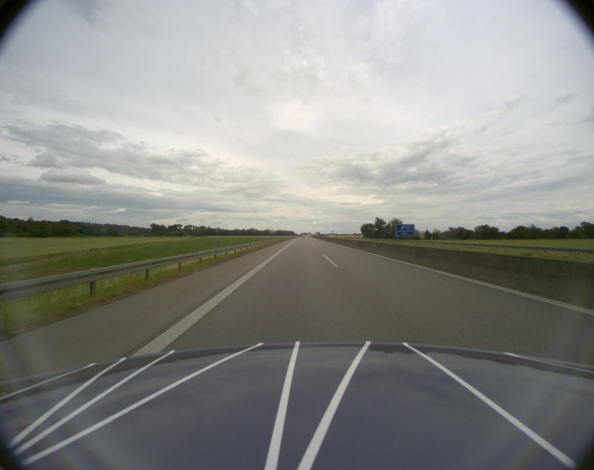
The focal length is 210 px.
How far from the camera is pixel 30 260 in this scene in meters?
24.5

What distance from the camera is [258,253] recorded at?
19.0 m

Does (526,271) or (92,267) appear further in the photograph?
(92,267)

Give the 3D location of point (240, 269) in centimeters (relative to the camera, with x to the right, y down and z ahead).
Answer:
(-286, 158, 1034)

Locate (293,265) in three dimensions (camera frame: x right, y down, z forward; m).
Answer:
(-0.27, 1.50, 11.14)

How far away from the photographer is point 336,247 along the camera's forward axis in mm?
23391

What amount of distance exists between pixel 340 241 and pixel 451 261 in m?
23.0

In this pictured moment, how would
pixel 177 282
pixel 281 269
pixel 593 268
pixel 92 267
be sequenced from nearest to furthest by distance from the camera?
pixel 593 268 → pixel 177 282 → pixel 281 269 → pixel 92 267

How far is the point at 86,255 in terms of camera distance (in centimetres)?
3128

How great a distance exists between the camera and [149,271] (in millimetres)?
7192

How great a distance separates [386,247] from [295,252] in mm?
8377

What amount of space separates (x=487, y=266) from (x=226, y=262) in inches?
485

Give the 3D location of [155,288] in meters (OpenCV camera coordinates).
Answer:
(-4.63, 1.67, 6.77)

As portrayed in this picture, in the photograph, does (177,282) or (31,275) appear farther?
(31,275)

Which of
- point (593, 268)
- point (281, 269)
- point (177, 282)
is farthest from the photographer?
point (281, 269)

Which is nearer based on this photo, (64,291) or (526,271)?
(64,291)

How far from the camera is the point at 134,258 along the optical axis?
2940cm

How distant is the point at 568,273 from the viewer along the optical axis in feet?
14.8

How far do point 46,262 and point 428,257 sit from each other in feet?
126

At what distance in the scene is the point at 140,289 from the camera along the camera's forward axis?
6.62 meters

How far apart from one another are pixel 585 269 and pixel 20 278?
3043cm

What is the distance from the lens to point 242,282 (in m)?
7.47

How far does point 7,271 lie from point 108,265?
271 inches
